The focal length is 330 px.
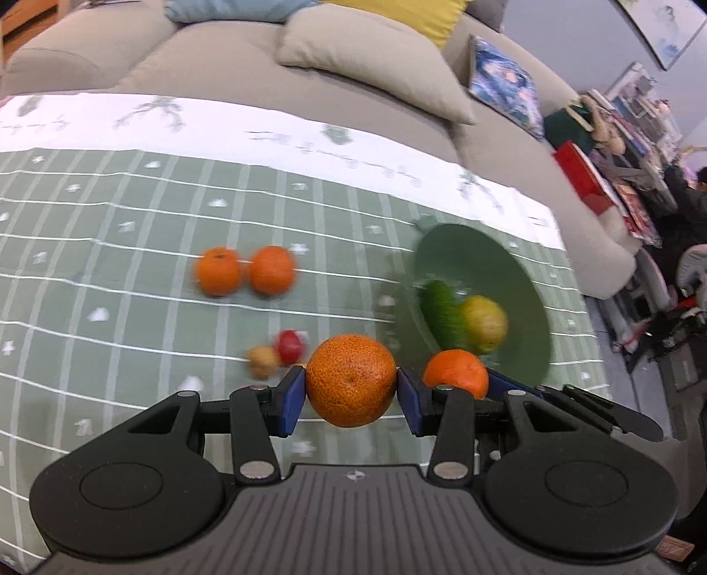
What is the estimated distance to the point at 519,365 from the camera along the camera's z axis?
1.095 ft

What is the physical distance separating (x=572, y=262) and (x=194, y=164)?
3.396ft

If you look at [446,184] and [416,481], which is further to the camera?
[446,184]

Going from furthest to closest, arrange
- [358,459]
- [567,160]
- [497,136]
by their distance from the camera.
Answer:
[567,160] > [497,136] > [358,459]

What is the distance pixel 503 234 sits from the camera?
0.52 m

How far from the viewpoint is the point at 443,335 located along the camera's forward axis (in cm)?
28.4

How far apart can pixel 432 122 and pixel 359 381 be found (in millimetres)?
683

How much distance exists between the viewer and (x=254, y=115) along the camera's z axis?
0.43 meters

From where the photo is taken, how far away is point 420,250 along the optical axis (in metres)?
0.33

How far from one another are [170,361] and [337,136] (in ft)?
1.32

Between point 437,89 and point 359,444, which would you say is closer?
point 359,444

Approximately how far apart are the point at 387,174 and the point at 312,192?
0.14 metres

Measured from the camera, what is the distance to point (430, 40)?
29.27 inches

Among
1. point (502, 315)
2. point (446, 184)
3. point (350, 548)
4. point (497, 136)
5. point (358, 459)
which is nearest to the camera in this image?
point (350, 548)

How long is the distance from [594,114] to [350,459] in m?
1.35

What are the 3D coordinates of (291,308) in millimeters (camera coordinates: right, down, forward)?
(-59, 11, 303)

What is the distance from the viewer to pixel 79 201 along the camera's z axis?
25.4cm

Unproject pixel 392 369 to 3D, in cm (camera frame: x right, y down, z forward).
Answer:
(1.7, 3.3, 14.3)

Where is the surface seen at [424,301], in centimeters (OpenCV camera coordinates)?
(7.3, 0.6, 33.9)

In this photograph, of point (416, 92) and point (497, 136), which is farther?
point (497, 136)

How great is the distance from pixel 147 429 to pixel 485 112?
41.56 inches

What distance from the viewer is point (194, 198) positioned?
31.7 cm

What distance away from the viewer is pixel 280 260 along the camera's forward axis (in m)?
0.28
